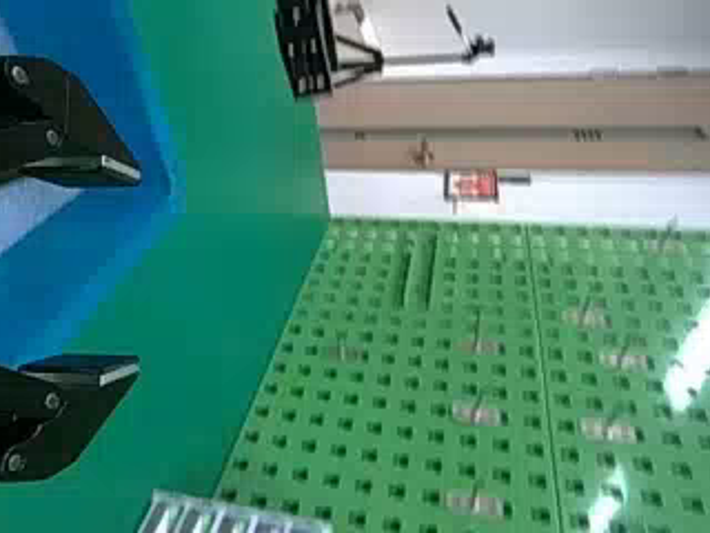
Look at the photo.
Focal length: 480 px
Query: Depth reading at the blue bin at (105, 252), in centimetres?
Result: The blue bin at (105, 252) sits about 34.1 cm away.
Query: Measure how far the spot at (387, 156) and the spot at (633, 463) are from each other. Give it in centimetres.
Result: approx 134.5 cm
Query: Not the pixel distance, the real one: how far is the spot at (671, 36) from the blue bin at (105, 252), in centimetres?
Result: 282.2 cm
